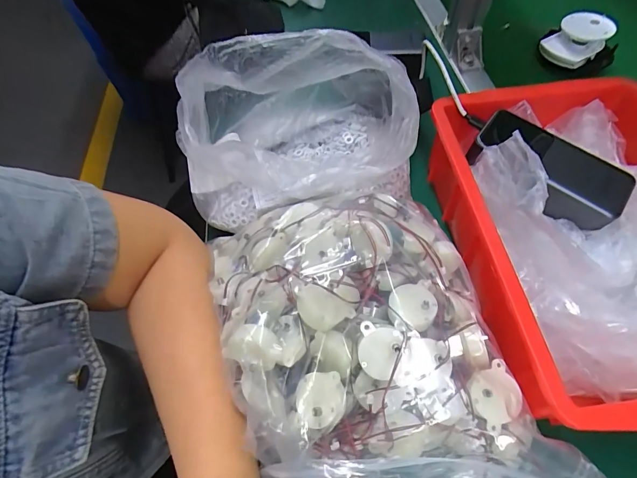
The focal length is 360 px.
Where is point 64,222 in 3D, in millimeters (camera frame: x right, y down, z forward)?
(-166, -11, 236)

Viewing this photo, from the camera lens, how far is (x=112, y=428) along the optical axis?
0.279 metres

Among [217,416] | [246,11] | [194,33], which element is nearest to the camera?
[217,416]

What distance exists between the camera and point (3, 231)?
0.675 feet

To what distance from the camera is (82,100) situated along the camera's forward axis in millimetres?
1535

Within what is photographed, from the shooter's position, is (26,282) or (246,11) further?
(246,11)

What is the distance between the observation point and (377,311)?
0.254 metres

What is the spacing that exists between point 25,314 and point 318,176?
204 mm

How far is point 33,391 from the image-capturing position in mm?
216

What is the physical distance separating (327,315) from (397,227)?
8.0cm

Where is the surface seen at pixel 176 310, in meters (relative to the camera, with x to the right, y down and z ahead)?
(-0.102, 0.051, 0.258)

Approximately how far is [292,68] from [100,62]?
1.418m

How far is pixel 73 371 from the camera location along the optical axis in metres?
0.240

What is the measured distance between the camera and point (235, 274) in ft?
0.889

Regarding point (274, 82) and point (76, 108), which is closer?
point (274, 82)

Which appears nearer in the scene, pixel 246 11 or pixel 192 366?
pixel 192 366

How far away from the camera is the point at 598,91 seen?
342 mm

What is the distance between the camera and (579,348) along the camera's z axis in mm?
260

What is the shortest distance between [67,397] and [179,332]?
0.254 ft

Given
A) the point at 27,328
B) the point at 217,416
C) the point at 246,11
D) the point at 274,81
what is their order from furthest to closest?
the point at 246,11 > the point at 274,81 > the point at 217,416 > the point at 27,328

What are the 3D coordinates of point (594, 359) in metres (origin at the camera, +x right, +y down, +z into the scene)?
(0.195, 0.085, 0.256)

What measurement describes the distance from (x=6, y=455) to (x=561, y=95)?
49.9 cm

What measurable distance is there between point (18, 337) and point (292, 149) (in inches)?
10.87
